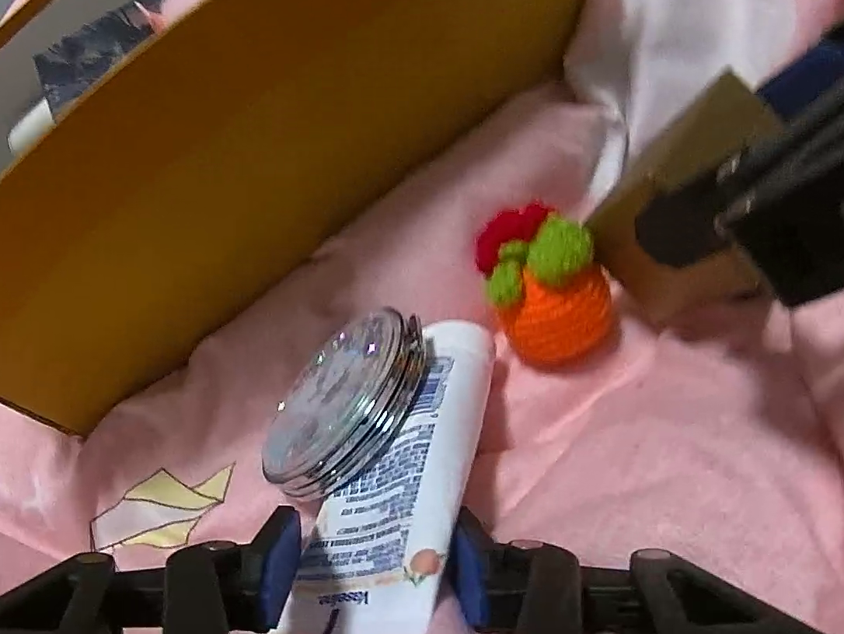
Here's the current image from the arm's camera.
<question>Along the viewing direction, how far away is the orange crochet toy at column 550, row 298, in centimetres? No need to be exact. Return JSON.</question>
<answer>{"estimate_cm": 18}</answer>
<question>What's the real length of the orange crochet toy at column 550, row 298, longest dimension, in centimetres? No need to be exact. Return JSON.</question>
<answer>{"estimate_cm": 5}</answer>
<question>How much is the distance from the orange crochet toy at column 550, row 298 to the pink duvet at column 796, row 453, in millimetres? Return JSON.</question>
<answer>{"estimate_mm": 90}</answer>
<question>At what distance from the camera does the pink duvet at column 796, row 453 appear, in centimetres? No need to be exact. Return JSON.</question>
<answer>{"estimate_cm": 11}</answer>
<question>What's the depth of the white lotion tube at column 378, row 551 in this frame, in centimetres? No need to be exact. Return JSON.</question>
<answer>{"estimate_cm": 14}</answer>
